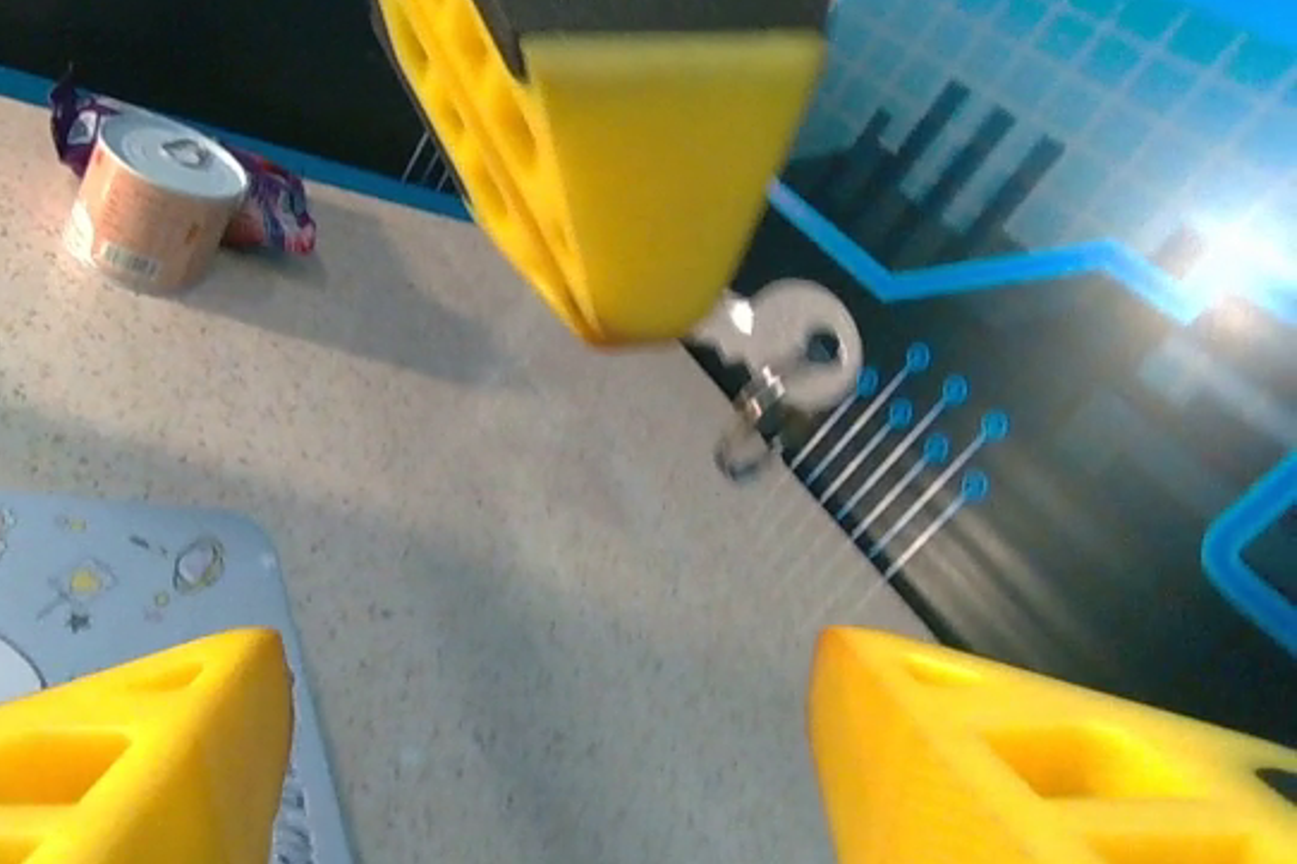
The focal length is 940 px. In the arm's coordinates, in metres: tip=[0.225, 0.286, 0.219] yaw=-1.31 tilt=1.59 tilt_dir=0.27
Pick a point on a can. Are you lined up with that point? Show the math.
Can: at (161, 192)
Spot straight below the gripper: below the image
Gap right in the image ~ -0.130 m
Gap up in the image ~ 0.364 m
Image right, in the arm's axes = (cos(yaw), sin(yaw)) = (cos(-1.31), sin(-1.31)) = (0.258, -0.966)
Image up, in the arm's axes = (-sin(yaw), cos(yaw)) = (0.966, 0.258)
Move = gap right * image right + gap up * image up = -0.130 * (0.258, -0.966) + 0.364 * (0.966, 0.258) = (0.318, 0.219) m
New position = tip + move = (0.225, 0.286) + (0.318, 0.219) = (0.543, 0.505) m
Length of the move = sqrt(0.318**2 + 0.219**2) = 0.386 m
Lined up (within 0.02 m)? 0.386 >= 0.02, so no
